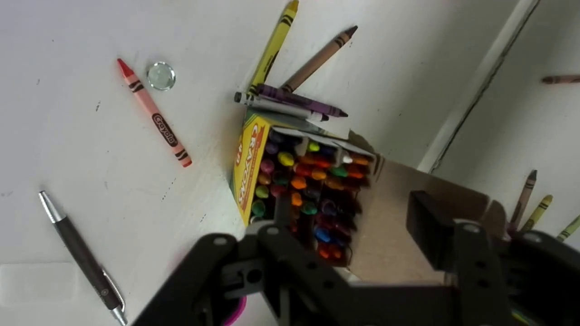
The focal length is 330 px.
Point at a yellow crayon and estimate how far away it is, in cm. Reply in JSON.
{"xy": [274, 47], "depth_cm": 26.2}
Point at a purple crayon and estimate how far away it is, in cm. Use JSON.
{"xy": [303, 101], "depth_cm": 27.7}
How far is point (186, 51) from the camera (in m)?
0.249
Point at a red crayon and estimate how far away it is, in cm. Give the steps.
Position in the image: (154, 113)
Edges: (117, 58), (189, 165)
Size in the image = √((189 - 117)² + (165 - 58)²) = 129 px
True size ≈ 9.2 cm
Depth = focal length × true size / size in the image = 330 × 9.2 / 129 = 23.5 cm
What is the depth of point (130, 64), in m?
0.240
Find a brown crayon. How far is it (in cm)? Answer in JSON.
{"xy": [319, 59], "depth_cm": 27.8}
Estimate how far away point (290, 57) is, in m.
0.274
